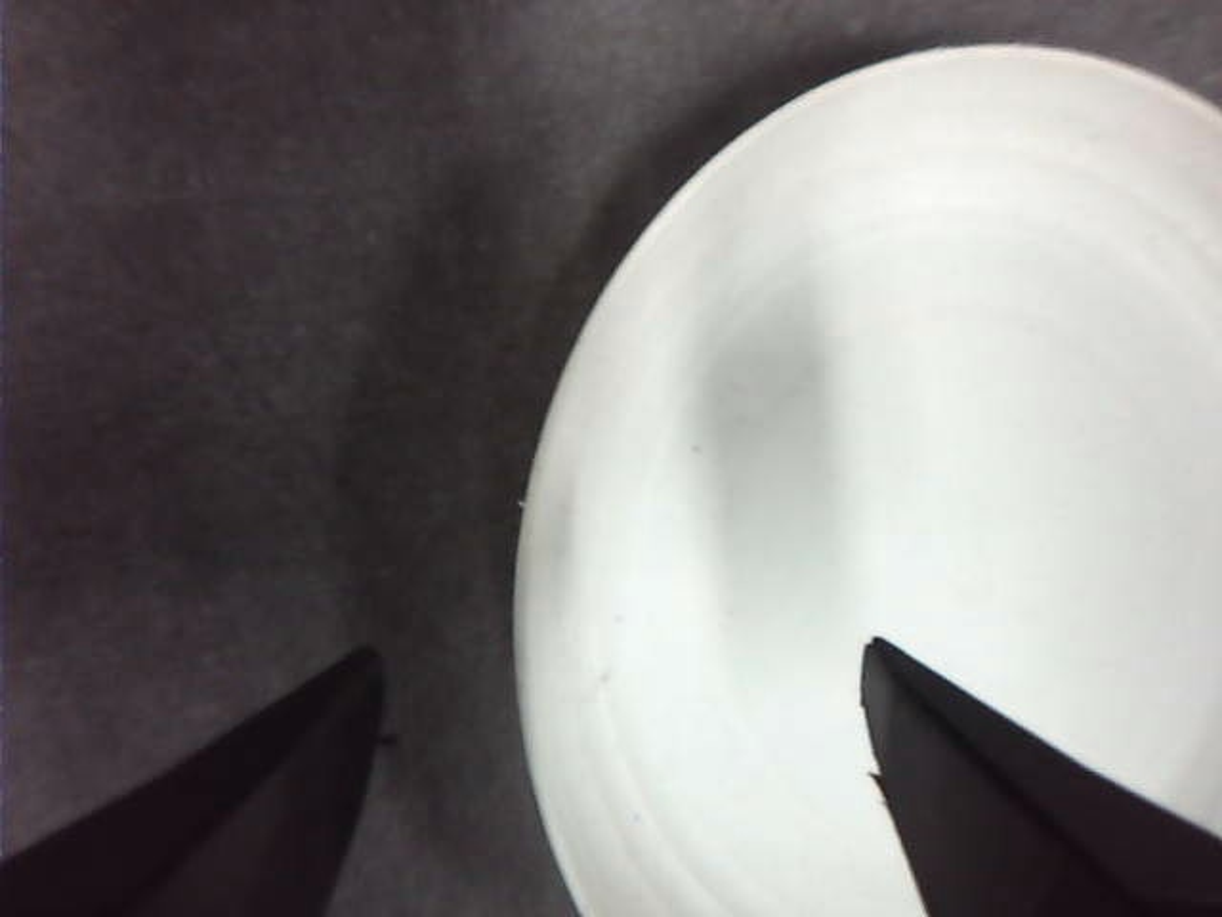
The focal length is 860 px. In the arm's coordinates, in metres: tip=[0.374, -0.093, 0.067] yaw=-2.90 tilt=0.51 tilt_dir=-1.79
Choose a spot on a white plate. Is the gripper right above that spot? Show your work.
White plate: at (898, 518)
Where the gripper would land: (589, 643)
Offset right in the image ≈ 0.067 m
Offset up in the image ≈ 0.023 m
Image right, in the arm's axes = (cos(yaw), sin(yaw)) = (cos(-2.90), sin(-2.90)) = (-0.971, -0.239)
Image up, in the arm's axes = (-sin(yaw), cos(yaw)) = (0.239, -0.971)
Move = offset right * image right + offset up * image up = 0.067 * (-0.971, -0.239) + 0.023 * (0.239, -0.971) = (-0.060, -0.038) m
Target = tip + move = (0.374, -0.093) + (-0.060, -0.038) = (0.314, -0.131) m
Length of the move = sqrt((-0.060)^2 + (-0.038)^2) = 0.071 m
Lined up (within 0.02 m)? 0.071 >= 0.02, so no
